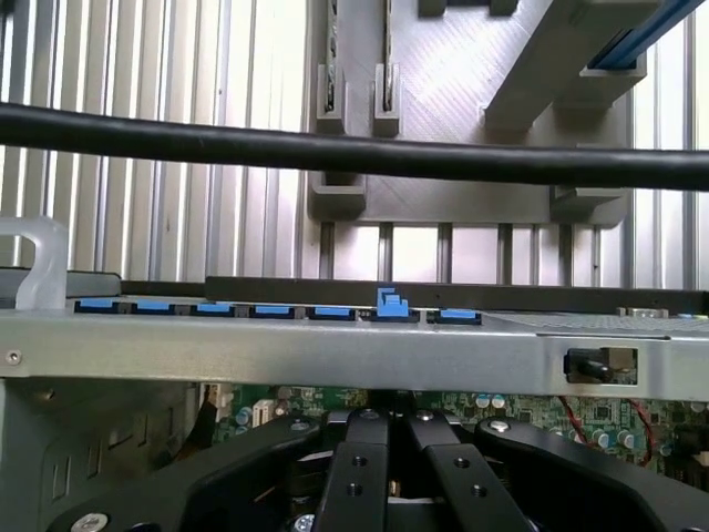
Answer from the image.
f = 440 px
less depth (point (x=483, y=511) vs point (x=47, y=497)): point (x=483, y=511)
point (x=50, y=508) depth estimate: 15.1 centimeters
point (x=86, y=104) vs point (x=468, y=507) nearer: point (x=468, y=507)
3D dist point (x=108, y=87) to point (x=86, y=104): 2.0 centimeters
estimated 3D distance, point (x=468, y=507) to point (x=50, y=508): 15.3 centimeters
point (x=211, y=265) depth from viewpoint: 29.8 centimeters
